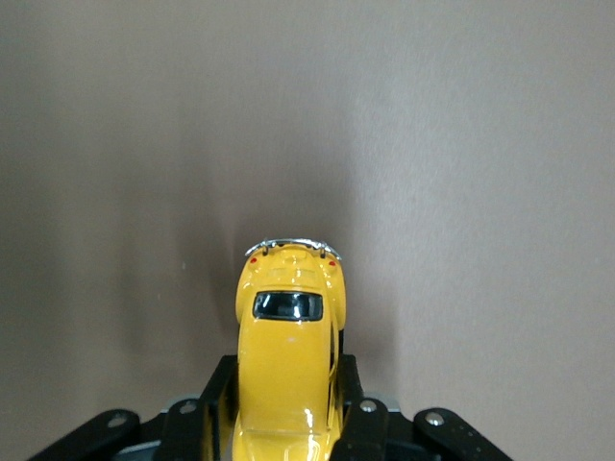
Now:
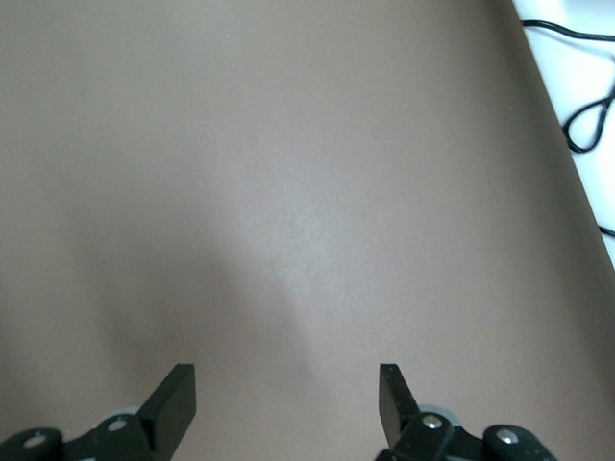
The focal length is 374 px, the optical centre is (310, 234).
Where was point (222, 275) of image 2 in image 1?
[531, 94]
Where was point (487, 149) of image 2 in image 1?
out of view
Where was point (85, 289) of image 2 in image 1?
[275, 30]
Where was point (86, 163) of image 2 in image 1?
out of view
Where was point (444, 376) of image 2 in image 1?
out of view
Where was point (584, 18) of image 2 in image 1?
out of view
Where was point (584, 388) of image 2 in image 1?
out of view
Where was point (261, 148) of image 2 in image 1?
out of view
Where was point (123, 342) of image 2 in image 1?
[308, 153]
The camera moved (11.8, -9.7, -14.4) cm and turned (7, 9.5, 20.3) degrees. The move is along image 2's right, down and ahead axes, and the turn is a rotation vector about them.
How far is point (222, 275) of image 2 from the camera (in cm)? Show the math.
Same point in image 1: (531, 94)
Lens distortion: small
With the camera's turn undone = (531, 94) rotated by (-7, -9.5, -20.3) degrees = (401, 101)
Parallax in x = 401 - 222 = 179 px
Pixels from centre = 401 - 310 = 91 px
Depth = (focal length * move right - pixels from centre * move ahead) / parallax = (374 * 11.8 - 91 * (-14.4)) / 179 = (4413.2 - (-1310.4)) / 179 = 5723.6 / 179 = 32.0 cm
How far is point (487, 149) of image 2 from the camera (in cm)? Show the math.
Same point in image 1: out of view, so can't triangulate
Depth: about 35.4 cm
